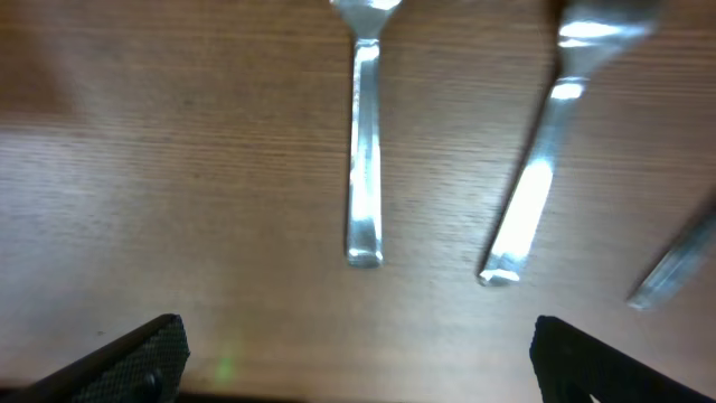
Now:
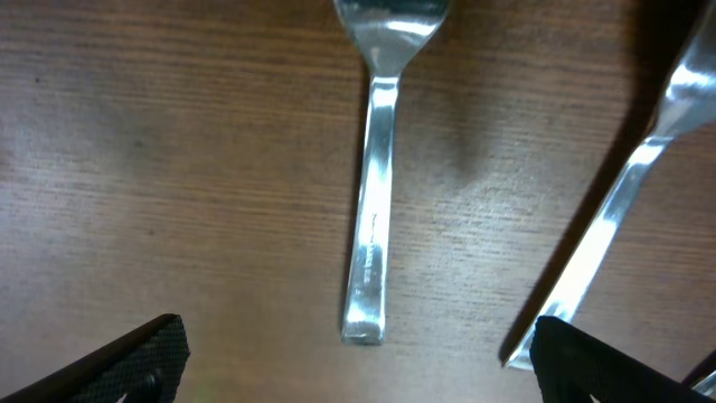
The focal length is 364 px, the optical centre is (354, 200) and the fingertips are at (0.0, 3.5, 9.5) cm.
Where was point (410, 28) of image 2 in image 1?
[381, 4]
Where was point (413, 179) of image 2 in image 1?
[395, 122]
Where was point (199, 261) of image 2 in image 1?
[232, 198]
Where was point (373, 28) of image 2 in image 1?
[353, 4]
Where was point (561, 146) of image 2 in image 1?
[504, 89]
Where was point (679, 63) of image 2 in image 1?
[569, 18]
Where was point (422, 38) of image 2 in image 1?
[391, 10]
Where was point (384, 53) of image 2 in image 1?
[363, 23]
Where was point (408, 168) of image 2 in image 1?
[390, 113]
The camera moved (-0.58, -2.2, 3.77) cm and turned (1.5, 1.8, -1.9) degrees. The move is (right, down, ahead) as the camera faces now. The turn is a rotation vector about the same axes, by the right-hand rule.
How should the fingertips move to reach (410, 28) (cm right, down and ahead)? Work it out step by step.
Same point in image 1: (381, 4)
Lens distortion: small
With the camera's turn undone = (381, 4) rotated by (-1.5, -1.8, 1.9) degrees = (375, 17)
Parallax in x = 375 - 410 = -35 px
Pixels from centre = 375 - 354 = 21 px
Depth = (focal length × move right - pixels from centre × move ahead) / parallax = (364 × (-0.58) - 21 × 3.77) / (-35) = (-211.12 - 79.17) / (-35) = -290.29 / (-35) = 8.3 cm
Right of the camera = (x - centre x) × depth / focal length = (410 - 354) × 8.3 / 364 = 1.3 cm
Down from the camera = (y - centre y) × depth / focal length = (28 - 200) × 8.3 / 364 = -3.9 cm
From the fingertips = (right, down, depth) - fingertips = (1.3, -3.9, 8.3) - (0.0, 3.5, 9.5) = (1.3, -7.4, -1.2) cm
Between the fingers? no
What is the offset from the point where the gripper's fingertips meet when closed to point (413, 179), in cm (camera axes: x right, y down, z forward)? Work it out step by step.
Same point in image 1: (395, 122)
Lens distortion: small
With the camera's turn undone = (395, 122) rotated by (-1.5, -1.8, 1.9) degrees = (386, 133)
Parallax in y = 133 - 179 = -46 px
Pixels from centre = 133 - 200 = -67 px
Depth = (focal length × move down - pixels from centre × move ahead) / parallax = (364 × (-2.2) - (-67) × 3.77) / (-46) = (-800.8 - (-252.59)) / (-46) = -548.21 / (-46) = 11.9 cm
Right of the camera = (x - centre x) × depth / focal length = (413 - 354) × 11.9 / 364 = 1.9 cm
Down from the camera = (y - centre y) × depth / focal length = (179 - 200) × 11.9 / 364 = -0.7 cm
From the fingertips = (right, down, depth) - fingertips = (1.9, -0.7, 11.9) - (0.0, 3.5, 9.5) = (1.9, -4.2, 2.4) cm
Between the fingers? no
